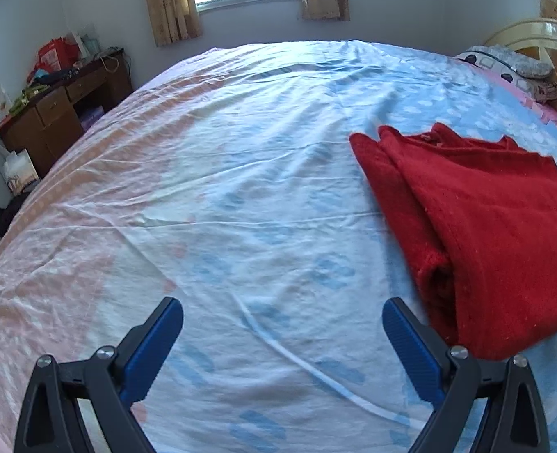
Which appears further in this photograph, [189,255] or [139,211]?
[139,211]

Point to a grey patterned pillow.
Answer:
[503, 69]

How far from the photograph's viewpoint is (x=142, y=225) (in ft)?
0.69

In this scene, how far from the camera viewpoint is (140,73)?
165.3 centimetres

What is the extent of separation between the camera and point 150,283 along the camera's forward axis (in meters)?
0.17

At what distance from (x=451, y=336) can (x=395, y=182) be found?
0.12 meters

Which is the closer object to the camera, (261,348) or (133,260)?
(261,348)

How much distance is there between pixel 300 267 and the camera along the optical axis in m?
0.17

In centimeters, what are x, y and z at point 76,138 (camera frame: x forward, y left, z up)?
(114.6, 129.7, 56.5)

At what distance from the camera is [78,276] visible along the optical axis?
0.17m

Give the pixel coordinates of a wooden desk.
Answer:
(62,113)

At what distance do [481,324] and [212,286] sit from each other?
178mm

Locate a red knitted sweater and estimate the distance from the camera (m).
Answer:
(493, 220), 0.153 m

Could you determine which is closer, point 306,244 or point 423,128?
point 306,244

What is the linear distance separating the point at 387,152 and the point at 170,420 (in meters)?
0.26

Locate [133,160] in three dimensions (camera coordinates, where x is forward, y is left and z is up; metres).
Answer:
(0.286, 0.192, 0.087)

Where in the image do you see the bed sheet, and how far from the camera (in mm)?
(214, 212), 213 mm

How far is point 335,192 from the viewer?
0.713 feet

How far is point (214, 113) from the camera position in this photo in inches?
14.31

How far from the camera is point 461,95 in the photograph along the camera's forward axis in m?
0.40

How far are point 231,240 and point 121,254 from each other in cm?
10.1
